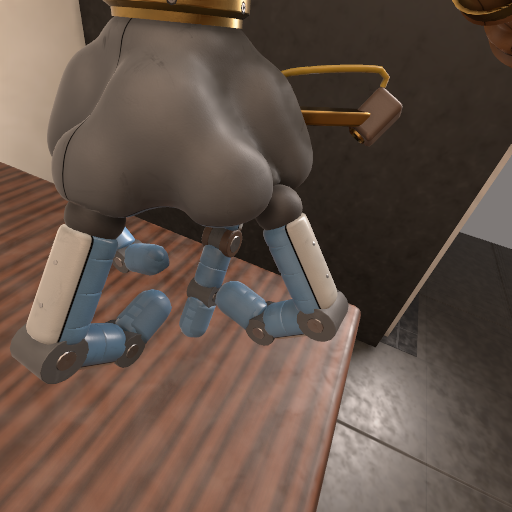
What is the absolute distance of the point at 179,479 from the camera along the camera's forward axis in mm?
436

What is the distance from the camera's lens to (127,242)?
0.780ft

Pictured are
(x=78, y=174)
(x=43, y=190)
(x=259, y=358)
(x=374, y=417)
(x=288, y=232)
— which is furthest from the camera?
(x=374, y=417)

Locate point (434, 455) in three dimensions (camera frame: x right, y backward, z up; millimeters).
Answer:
(693, -1259, -775)

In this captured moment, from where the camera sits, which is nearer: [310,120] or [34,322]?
[34,322]

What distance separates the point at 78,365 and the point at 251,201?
0.106 m

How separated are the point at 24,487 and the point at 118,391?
14.9cm

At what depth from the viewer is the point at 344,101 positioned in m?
1.072

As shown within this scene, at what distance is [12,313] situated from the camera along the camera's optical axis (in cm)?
58.9

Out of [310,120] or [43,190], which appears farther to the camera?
[43,190]

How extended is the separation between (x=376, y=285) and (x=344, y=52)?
0.899m

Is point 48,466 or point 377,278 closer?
point 48,466

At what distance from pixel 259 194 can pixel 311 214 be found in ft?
4.117

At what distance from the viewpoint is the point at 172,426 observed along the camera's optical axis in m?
0.485

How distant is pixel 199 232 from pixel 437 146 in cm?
109.8

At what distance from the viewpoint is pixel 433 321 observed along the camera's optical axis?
181.9cm

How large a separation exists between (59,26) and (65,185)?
1531 mm

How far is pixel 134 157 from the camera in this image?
0.376 ft

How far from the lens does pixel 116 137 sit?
11.2 cm

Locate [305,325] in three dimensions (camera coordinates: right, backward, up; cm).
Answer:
(2.6, -16.9, -3.6)

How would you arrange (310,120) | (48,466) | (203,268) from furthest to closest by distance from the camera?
(48,466)
(203,268)
(310,120)

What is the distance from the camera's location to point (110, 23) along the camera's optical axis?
0.415 ft

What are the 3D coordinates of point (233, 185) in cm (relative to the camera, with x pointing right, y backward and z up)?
(-0.8, -11.9, 2.6)
